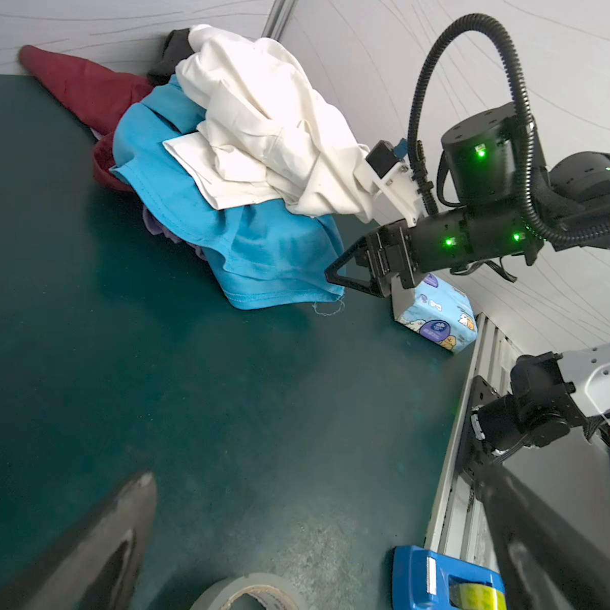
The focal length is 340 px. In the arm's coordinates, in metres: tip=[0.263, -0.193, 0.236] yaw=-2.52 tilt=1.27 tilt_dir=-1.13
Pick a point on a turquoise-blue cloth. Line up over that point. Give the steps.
Turquoise-blue cloth: at (271, 250)
Where the gripper would land: (146, 587)
Error right in the image ≈ 0.031 m
Error up in the image ≈ 0.279 m
Image right, in the arm's axes = (cos(yaw), sin(yaw)) = (cos(-2.52), sin(-2.52)) = (-0.813, -0.582)
Image up, in the arm's axes = (-sin(yaw), cos(yaw)) = (0.582, -0.813)
Move = error right × image right + error up × image up = 0.031 × (-0.813, -0.582) + 0.279 × (0.582, -0.813) = (0.137, -0.245) m
Goal = tip + move = (0.263, -0.193) + (0.137, -0.245) = (0.400, -0.438) m
Length of the move = √(0.137² + (-0.245)²) = 0.281 m
Lined up already (within 0.02 m)? 0.281 ≥ 0.02, so no
